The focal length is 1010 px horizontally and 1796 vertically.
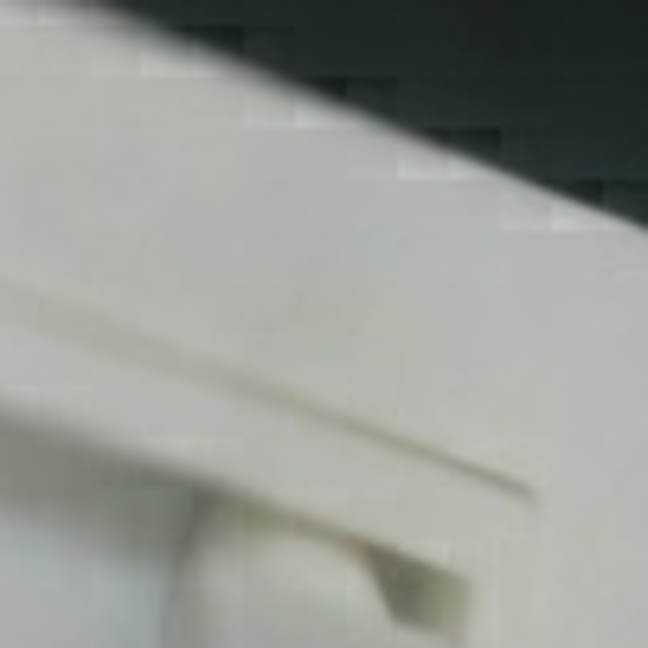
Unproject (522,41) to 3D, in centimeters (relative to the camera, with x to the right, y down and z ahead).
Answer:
(2.9, -2.3, 14.9)

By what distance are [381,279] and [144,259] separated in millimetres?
28

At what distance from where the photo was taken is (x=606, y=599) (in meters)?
0.13

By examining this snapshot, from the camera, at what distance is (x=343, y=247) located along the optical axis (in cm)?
12.0

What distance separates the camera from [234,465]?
12.0 cm

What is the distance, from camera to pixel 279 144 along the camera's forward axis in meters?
0.12

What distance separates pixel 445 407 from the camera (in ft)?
0.40

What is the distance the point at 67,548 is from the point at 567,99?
8.1 centimetres

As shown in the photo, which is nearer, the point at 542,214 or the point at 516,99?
the point at 542,214

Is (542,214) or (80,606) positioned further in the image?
(80,606)

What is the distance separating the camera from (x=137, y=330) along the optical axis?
11.7cm

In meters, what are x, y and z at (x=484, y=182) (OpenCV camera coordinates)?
(0.019, -0.009, 0.122)

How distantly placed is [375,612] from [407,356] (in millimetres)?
19

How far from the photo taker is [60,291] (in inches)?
4.56

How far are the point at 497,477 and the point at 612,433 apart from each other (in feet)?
0.05

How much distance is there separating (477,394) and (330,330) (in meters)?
0.02

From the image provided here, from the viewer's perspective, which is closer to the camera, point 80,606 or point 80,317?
point 80,317

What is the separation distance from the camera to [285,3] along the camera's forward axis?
144 mm

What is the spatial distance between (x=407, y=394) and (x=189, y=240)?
2.8 cm

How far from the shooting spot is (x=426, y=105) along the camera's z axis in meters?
0.15

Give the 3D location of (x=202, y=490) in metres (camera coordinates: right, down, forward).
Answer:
(-0.018, 0.013, 0.144)
